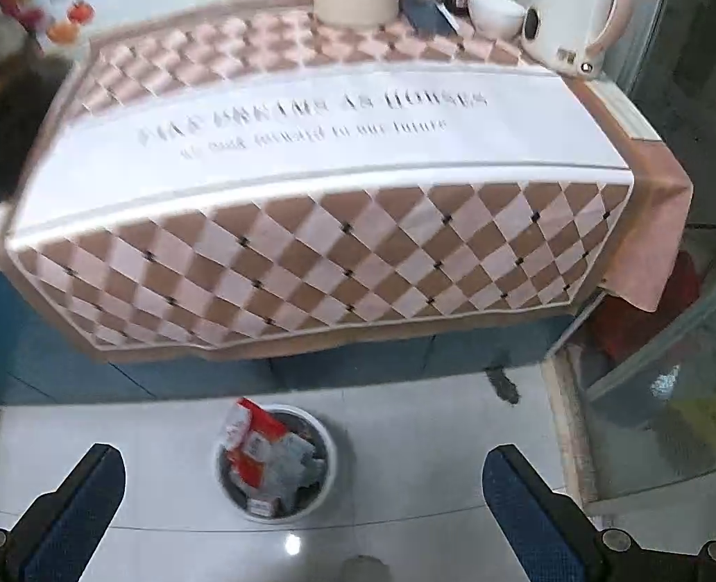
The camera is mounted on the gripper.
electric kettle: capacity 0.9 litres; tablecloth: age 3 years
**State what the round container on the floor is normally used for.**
holding rubbish

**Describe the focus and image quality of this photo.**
The image is somewhat soft and blurry, with low fine detail.

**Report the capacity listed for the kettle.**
0.9 litres

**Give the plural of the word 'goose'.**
geese

**Find the distance between the spot at pixel (501, 28) and the camera. Give it in meters. A rough figure will do. Format: JSON**
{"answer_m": 0.64}

**how far is the checkered cloth at pixel (328, 263) from the floor-standing bin at pixel (328, 488) in real life
Give it in meters. A rough figure will do. Format: JSON**
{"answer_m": 0.47}

**What's the z-distance of the spot at pixel (361, 141) from the camera? Give it in meters. A rough figure will do. Format: JSON**
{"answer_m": 0.48}

**Tell which is farther away: the checkered cloth at pixel (328, 263) or the floor-standing bin at pixel (328, 488). Format: JSON**
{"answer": "floor-standing bin"}

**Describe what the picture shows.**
A table or counter covered with a brown and pink diamond-patterned cloth stands above a pale tiled floor with a bin of rubbish, and two dark gripper fingers show at the lower edges.

